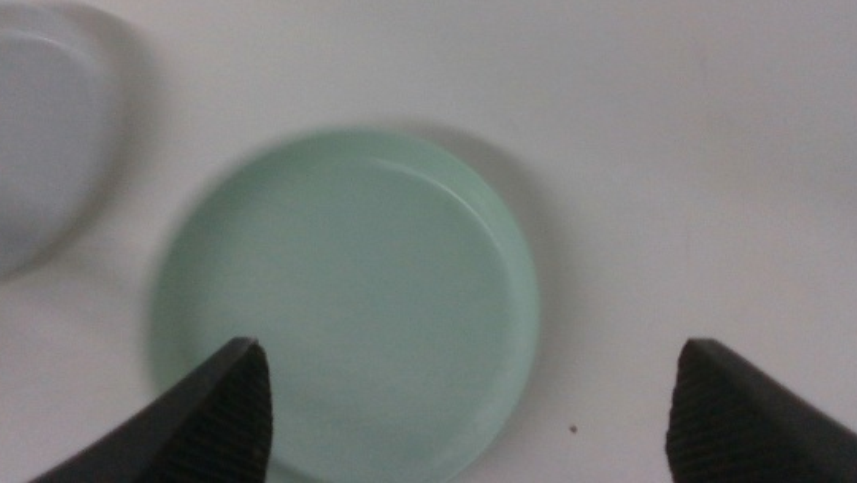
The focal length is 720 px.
* **the green bowl @ (346,301) approach depth from the jaw tips:** 21.0 centimeters
* **left or right from the jaws to the blue-grey bowl @ (5,135):** Left
* **the blue-grey bowl @ (5,135) forward distance from tips along the gripper's pointing direction:** 30.3 centimeters
* **the green bowl @ (346,301) left/right from fingers:** 4.8 centimeters to the left
